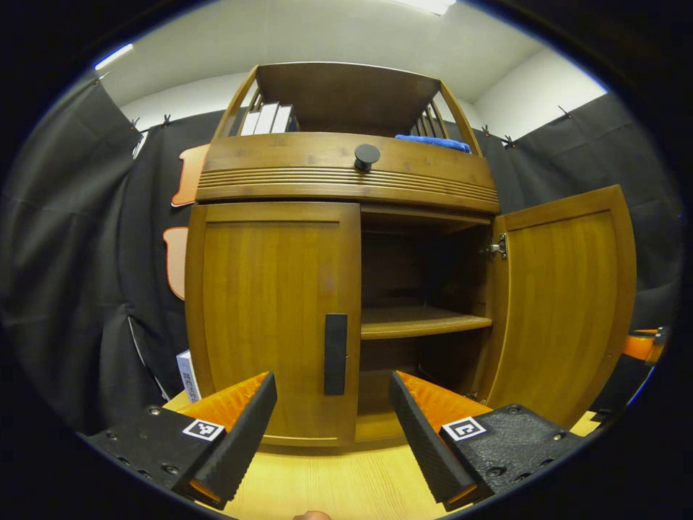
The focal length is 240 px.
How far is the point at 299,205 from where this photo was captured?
336 millimetres

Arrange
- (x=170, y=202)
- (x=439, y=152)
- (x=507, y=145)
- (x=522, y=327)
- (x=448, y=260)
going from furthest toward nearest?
(x=507, y=145)
(x=170, y=202)
(x=448, y=260)
(x=439, y=152)
(x=522, y=327)

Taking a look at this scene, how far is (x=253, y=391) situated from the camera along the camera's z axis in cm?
10.9

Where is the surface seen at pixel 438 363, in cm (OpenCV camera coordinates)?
(27.6, 34.4, 58.1)

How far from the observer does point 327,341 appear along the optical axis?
0.950 ft

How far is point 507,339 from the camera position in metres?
0.32

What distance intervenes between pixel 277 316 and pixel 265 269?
0.263 feet

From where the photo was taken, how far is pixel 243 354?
11.96 inches

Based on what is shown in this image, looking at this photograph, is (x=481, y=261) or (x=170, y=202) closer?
(x=481, y=261)

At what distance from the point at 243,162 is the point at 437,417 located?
431 mm

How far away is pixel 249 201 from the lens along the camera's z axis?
1.093 feet

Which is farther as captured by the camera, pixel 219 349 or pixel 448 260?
pixel 448 260

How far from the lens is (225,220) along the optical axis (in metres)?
0.32

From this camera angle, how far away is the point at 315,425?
30.6 cm

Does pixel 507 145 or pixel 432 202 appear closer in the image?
pixel 432 202

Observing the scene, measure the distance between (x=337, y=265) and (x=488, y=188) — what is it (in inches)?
13.57

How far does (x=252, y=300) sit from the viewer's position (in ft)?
1.03

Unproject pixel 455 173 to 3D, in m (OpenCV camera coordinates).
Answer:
(0.208, -0.186, 0.377)

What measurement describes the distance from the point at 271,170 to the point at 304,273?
0.645 feet

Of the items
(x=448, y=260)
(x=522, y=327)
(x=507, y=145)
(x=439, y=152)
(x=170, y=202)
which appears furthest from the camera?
(x=507, y=145)

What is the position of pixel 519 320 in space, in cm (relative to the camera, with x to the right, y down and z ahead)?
(29.9, 11.5, 30.3)

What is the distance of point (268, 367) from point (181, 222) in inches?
28.70

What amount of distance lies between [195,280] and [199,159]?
0.75 m
